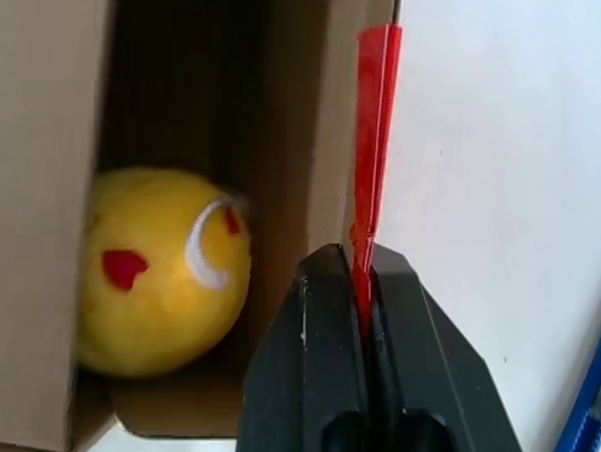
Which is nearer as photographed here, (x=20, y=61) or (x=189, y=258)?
(x=20, y=61)

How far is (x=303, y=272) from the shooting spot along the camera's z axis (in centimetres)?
7.6

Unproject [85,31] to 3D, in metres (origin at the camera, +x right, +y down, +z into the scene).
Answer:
(-0.040, -0.037, 0.089)

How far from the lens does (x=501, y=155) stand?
7.96 inches

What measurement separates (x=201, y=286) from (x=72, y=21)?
0.07 meters

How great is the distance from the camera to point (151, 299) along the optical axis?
0.386ft

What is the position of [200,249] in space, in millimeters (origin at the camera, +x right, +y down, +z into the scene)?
(-26, 6, 125)

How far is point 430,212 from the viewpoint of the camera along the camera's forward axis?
203 mm

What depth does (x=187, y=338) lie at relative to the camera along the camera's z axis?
0.12 m

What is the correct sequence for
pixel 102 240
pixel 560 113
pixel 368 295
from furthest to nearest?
pixel 560 113 > pixel 102 240 > pixel 368 295

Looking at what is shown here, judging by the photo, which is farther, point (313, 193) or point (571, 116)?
point (571, 116)

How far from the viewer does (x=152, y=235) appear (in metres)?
0.12

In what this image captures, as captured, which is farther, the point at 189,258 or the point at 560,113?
the point at 560,113

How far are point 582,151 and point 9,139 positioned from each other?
21.1 cm

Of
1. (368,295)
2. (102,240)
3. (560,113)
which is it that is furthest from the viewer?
(560,113)

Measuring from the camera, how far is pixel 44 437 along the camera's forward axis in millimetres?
93

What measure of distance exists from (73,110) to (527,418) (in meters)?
0.21

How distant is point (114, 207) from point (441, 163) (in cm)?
13.7

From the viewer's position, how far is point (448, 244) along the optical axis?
20.3 centimetres

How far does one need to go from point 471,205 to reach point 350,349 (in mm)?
158

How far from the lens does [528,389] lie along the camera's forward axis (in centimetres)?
20.5

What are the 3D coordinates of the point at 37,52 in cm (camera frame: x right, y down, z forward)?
(-5.0, -3.3, 9.0)

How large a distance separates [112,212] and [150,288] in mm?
20
